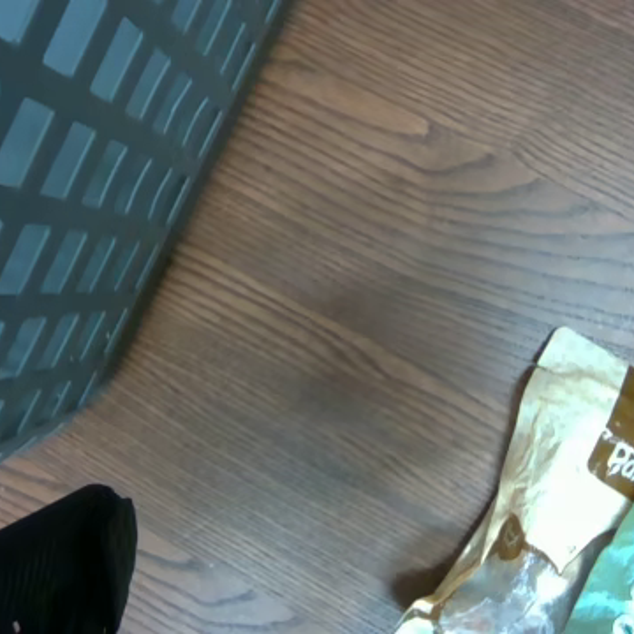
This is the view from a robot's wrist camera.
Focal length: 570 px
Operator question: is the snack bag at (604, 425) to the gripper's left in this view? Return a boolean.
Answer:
false
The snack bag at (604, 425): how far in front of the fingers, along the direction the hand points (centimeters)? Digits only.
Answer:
18.0
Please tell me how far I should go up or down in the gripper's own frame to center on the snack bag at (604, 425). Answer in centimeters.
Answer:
11.4 down
